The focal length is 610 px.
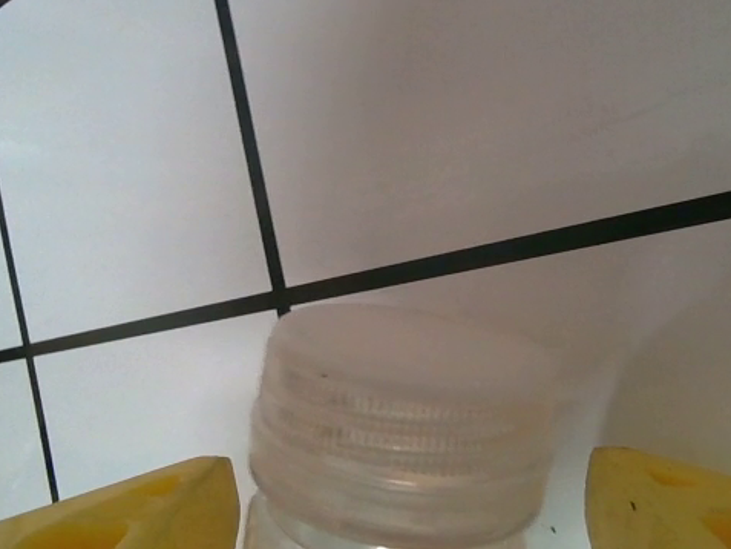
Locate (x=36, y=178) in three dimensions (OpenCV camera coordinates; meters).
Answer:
(-0.093, -0.027, 0.175)

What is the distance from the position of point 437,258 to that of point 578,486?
46 mm

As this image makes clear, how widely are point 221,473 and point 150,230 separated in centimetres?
8.1

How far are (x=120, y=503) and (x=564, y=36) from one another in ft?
0.307

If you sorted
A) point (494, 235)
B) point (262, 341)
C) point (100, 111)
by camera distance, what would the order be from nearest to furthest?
1. point (494, 235)
2. point (262, 341)
3. point (100, 111)

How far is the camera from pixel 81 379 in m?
0.172

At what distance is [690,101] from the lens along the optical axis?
8.7 cm

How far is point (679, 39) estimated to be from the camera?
3.43 inches

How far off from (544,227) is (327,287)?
0.047 m

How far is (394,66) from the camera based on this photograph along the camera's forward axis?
0.112 meters

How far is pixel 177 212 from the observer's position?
14.6 cm

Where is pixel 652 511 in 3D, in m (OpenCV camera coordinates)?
(0.033, 0.028, 0.069)

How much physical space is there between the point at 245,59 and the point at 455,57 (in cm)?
4.9

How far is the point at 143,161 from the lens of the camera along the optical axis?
0.494 feet

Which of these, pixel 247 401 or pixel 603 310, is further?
pixel 247 401

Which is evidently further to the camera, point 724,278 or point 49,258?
point 49,258

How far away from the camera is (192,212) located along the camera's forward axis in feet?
0.470

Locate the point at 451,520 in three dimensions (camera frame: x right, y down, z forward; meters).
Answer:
(0.015, 0.042, 0.104)

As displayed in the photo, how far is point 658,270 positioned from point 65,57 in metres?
0.155

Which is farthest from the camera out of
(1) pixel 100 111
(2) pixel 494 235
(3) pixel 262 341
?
(1) pixel 100 111

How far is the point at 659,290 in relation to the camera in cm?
9.2

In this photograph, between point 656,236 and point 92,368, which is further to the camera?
point 92,368

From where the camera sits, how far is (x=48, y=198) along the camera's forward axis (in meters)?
0.172
